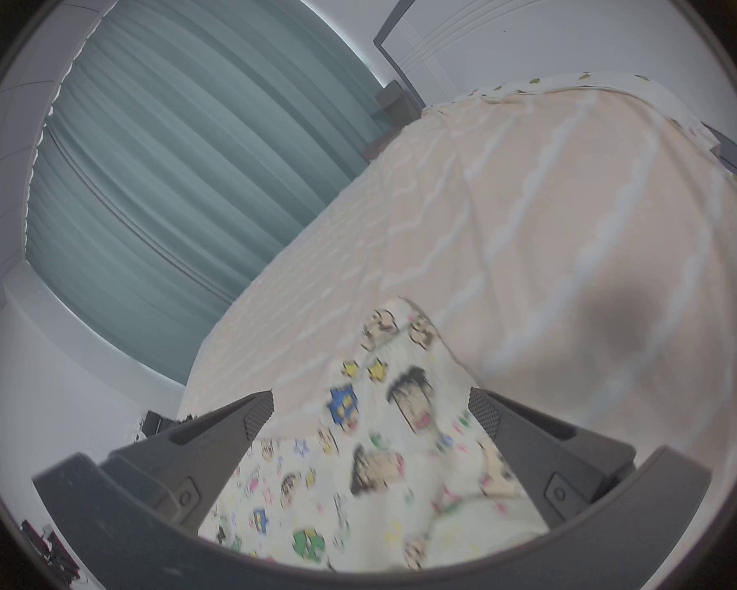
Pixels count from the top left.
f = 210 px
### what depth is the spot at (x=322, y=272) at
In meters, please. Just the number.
0.506

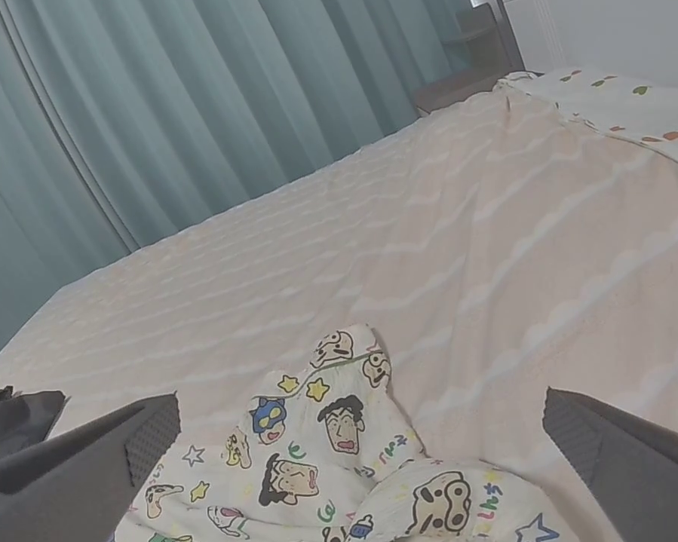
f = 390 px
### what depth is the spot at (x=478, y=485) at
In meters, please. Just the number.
0.226

